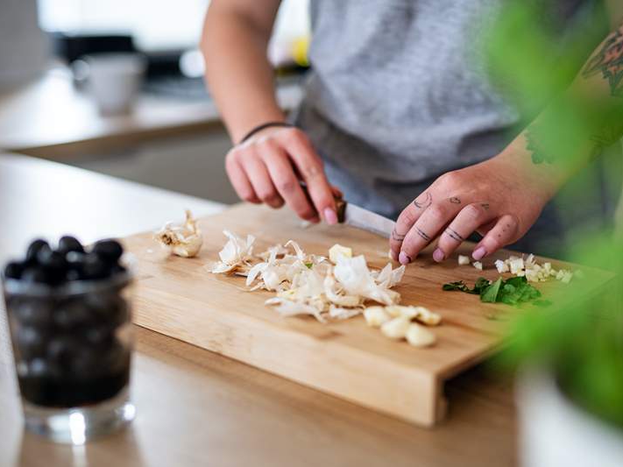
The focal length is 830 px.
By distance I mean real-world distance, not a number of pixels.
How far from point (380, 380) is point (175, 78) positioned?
9.27ft

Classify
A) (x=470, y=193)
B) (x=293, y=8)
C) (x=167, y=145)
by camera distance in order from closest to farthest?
(x=470, y=193) → (x=167, y=145) → (x=293, y=8)

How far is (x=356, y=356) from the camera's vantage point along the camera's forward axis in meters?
0.76

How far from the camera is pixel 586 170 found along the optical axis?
2.77ft

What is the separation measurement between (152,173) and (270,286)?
1.62 meters

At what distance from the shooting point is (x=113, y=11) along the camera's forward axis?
4.24m

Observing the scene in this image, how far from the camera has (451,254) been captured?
1126 mm

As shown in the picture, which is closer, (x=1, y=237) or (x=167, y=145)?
(x=1, y=237)

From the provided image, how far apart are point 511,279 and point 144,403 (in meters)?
0.46

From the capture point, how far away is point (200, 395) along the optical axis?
0.78 m

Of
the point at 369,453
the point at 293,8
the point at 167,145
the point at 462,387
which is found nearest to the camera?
the point at 369,453

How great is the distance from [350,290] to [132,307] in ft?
0.88

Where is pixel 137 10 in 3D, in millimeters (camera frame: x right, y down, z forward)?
(-911, -1163, 4327)

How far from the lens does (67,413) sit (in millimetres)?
684

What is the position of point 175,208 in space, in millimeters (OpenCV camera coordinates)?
(-256, -48, 1562)

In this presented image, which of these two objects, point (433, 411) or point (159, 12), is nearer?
point (433, 411)

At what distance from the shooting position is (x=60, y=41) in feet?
11.2

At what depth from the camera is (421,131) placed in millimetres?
1423

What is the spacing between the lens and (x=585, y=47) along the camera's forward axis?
45.9 inches

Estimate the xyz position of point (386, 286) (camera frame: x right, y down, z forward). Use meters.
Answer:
(0.09, 0.06, 0.93)

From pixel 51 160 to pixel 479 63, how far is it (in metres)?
1.22

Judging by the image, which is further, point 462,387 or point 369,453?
point 462,387

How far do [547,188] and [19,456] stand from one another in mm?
748
